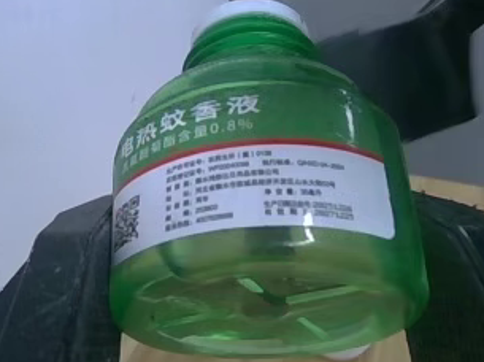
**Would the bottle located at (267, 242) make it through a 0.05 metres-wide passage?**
yes

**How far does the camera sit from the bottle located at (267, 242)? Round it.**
Roughly 3 inches.

